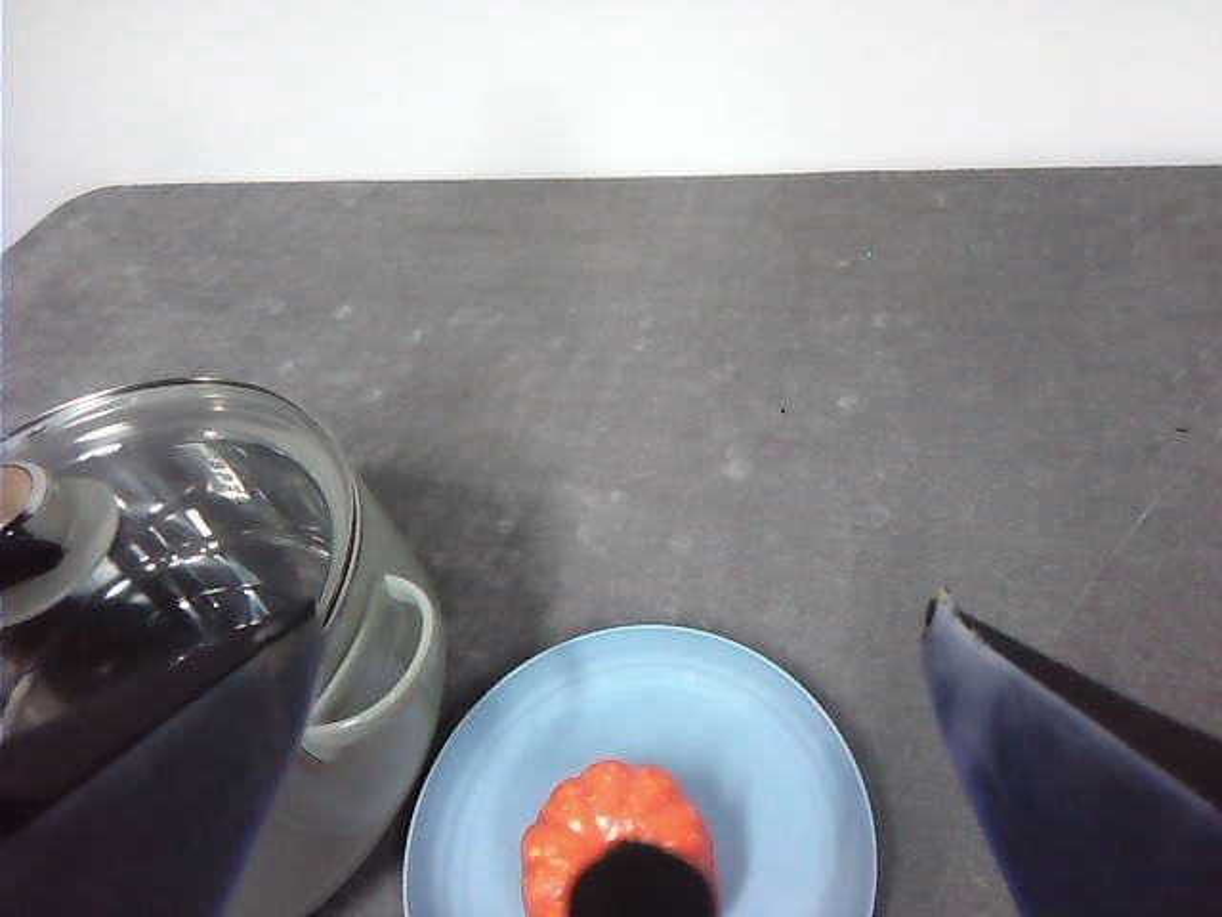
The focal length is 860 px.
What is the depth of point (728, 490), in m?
0.519
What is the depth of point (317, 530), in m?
0.446
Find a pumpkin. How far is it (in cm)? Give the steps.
Pixel: (617, 803)
Opposite edges: (522, 846), (704, 822)
Size in the image = √((704 − 522)² + (846 − 822)²) = 184 px
Physical size ≈ 7.2 cm
Depth = focal length × physical size / size in the image = 860 × 7.2 / 184 = 33.7 cm
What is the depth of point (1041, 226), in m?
0.640
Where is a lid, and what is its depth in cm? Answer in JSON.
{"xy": [180, 516], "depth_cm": 44.9}
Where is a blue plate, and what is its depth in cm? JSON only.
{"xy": [680, 698], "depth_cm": 42.6}
